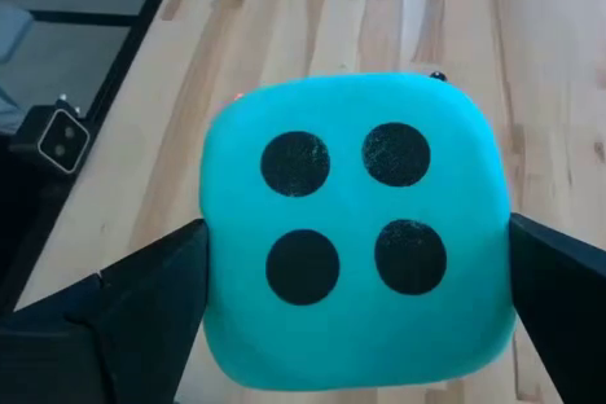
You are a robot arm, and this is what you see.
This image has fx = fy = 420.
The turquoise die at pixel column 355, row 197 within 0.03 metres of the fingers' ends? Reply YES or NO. YES.
